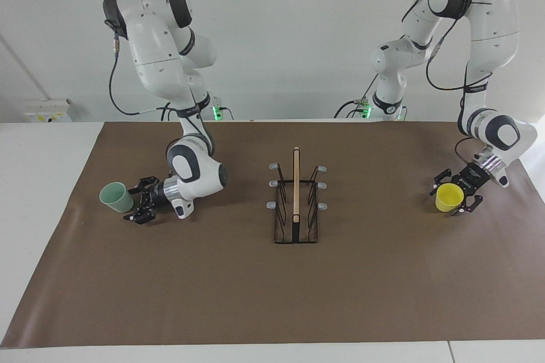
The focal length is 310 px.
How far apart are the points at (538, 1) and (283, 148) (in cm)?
148.7
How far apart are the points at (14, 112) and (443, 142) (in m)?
2.394
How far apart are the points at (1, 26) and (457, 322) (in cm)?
224.8
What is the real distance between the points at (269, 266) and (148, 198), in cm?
42.7
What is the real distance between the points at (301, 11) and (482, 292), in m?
1.391
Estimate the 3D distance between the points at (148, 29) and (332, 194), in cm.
69.7
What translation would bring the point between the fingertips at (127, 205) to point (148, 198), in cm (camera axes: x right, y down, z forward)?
8.0, -2.4, -3.1
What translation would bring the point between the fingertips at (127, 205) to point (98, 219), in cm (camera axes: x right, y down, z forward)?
-8.8, 4.3, -0.5
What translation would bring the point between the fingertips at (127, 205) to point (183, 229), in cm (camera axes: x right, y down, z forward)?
18.4, 7.4, -1.8
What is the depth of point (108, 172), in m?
1.084
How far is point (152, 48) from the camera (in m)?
0.731
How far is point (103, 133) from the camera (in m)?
1.191
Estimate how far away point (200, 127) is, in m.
0.936
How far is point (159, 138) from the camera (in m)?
1.179
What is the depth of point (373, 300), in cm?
85.0
